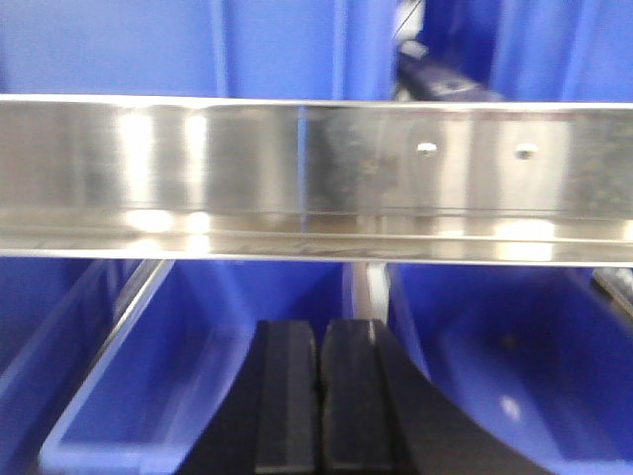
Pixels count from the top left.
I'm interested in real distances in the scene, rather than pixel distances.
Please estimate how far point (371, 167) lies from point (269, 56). roughly 8.6 centimeters
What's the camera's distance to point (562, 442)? roughly 79.1 centimeters
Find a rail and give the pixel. (316, 173)
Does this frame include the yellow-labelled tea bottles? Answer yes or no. no
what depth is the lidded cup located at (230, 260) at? I can't see the lidded cup here.
